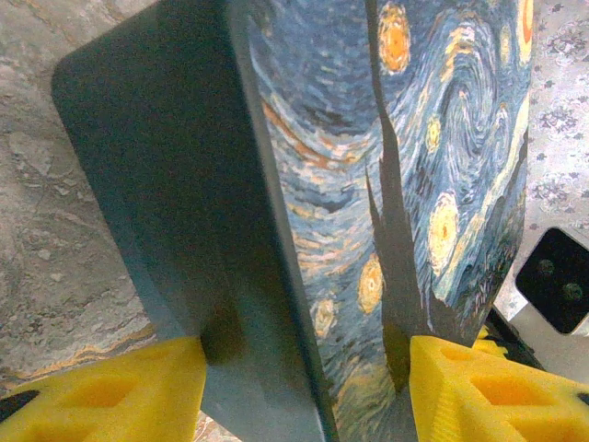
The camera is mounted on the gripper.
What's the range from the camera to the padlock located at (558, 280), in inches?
Roughly 7.1 in.
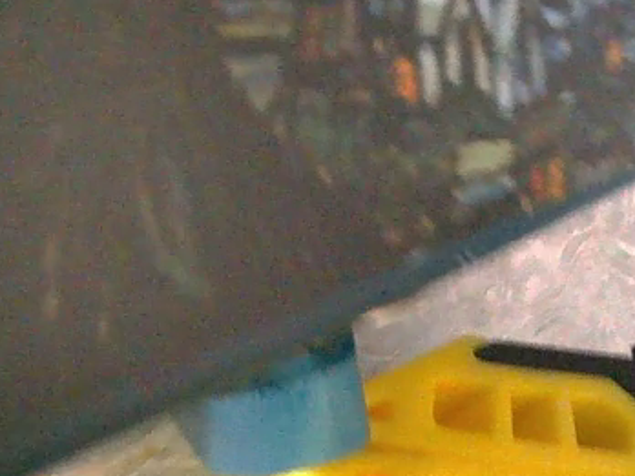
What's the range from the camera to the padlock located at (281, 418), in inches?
Roughly 3.6 in.
